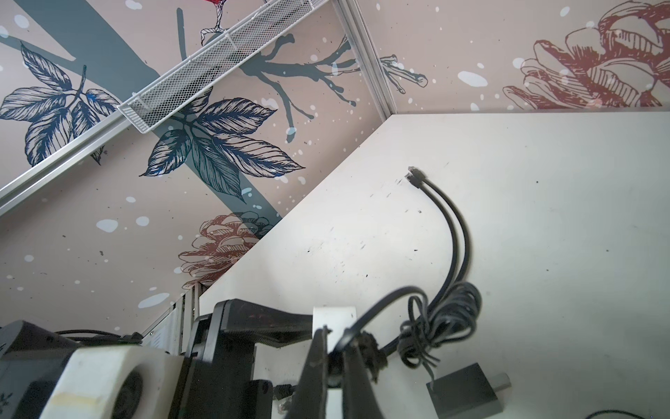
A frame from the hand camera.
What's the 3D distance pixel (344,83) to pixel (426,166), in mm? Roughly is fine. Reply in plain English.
roughly 369 mm
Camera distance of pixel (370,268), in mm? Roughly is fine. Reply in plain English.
The depth is 368 mm.
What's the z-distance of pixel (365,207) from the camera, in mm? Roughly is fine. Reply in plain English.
It's roughly 476 mm from the lens.
